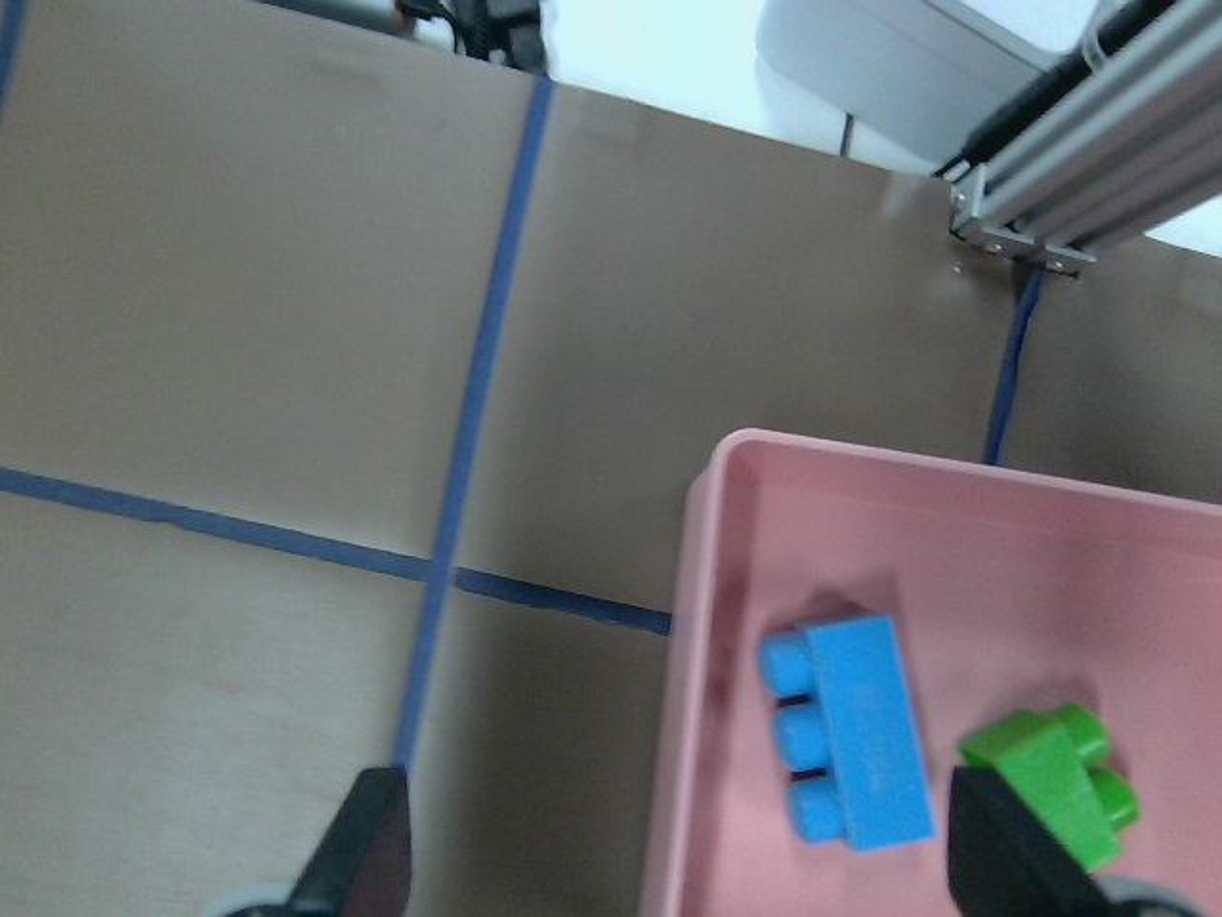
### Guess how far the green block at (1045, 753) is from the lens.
~39.5 cm

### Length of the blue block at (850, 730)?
~9.9 cm

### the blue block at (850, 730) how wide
~6.1 cm

